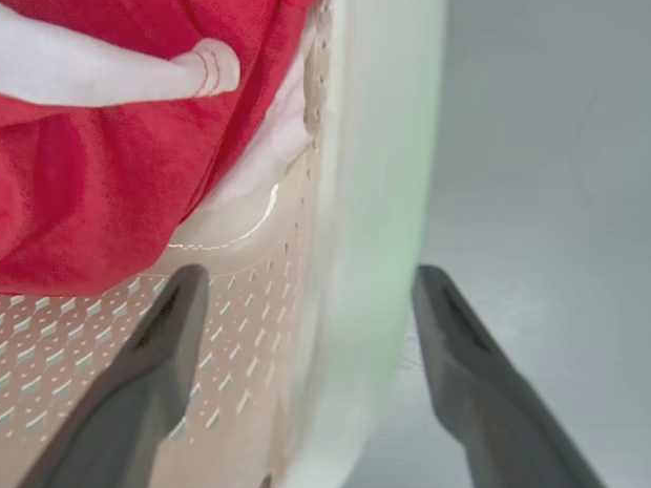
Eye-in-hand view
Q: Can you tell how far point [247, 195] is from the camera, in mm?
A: 224 mm
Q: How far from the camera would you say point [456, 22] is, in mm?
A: 216 mm
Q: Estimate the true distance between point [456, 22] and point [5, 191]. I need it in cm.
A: 18.5 cm
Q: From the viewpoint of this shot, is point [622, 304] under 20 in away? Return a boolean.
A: true
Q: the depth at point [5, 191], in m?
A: 0.173 m
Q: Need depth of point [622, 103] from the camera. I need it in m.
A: 0.228 m
